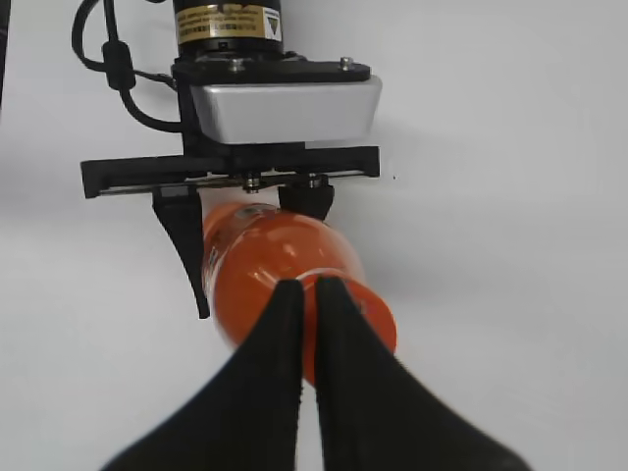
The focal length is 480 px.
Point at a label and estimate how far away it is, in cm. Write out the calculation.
Location: (230, 20)
Opposite edges: (178, 24), (280, 22)
Span in pixels = √((280 − 178)² + (24 − 22)²) = 102 px
Real span ≈ 5.1 cm
Depth = focal length × real span / span in pixels = 480 × 5.1 / 102 = 24.0 cm
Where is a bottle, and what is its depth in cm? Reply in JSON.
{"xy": [258, 244], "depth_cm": 16.6}
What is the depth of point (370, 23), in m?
0.373
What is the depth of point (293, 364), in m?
0.088
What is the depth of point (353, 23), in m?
0.370
